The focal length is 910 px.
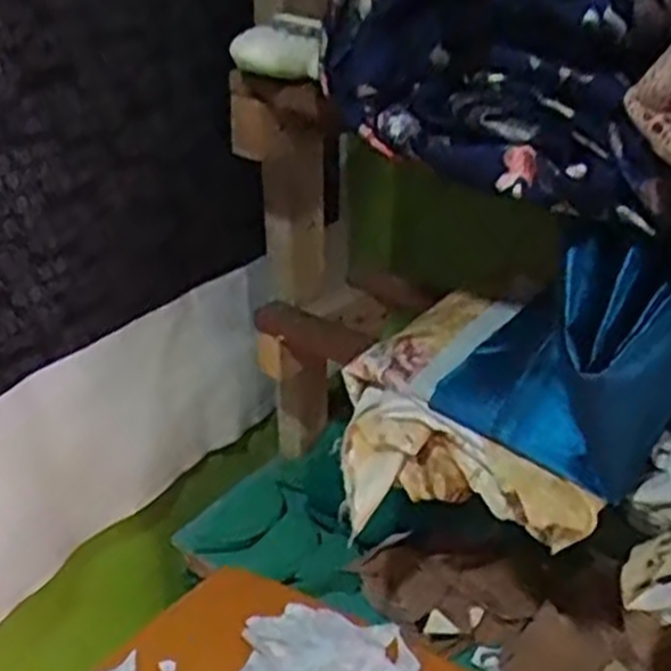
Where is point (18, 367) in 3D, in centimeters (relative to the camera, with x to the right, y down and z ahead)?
(-29.6, 3.1, 86.8)

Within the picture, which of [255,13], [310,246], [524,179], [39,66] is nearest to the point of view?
[524,179]

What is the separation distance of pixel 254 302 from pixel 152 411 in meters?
0.175

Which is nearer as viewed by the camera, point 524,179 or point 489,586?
point 524,179

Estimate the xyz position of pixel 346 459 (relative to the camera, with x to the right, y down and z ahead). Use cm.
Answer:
(1.0, 11.1, 80.7)

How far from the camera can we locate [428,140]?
697 mm

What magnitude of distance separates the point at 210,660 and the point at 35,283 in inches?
14.76

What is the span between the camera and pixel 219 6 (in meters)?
0.905

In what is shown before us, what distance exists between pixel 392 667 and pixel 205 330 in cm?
48.4

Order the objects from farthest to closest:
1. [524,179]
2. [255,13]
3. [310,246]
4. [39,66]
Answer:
1. [310,246]
2. [255,13]
3. [39,66]
4. [524,179]

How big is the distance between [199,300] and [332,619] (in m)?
0.418

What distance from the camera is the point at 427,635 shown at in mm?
882

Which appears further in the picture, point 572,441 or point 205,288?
point 205,288

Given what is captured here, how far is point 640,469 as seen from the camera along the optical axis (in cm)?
68.8

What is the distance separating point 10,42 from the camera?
771 mm

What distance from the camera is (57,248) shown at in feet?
2.832

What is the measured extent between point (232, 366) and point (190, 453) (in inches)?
4.81

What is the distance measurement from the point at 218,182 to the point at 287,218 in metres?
0.089

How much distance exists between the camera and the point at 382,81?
0.700 m

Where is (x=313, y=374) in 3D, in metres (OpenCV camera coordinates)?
(-0.027, 0.049, 1.130)

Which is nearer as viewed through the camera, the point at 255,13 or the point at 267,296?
the point at 255,13

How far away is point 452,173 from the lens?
2.299 ft

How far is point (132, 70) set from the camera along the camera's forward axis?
0.871 metres
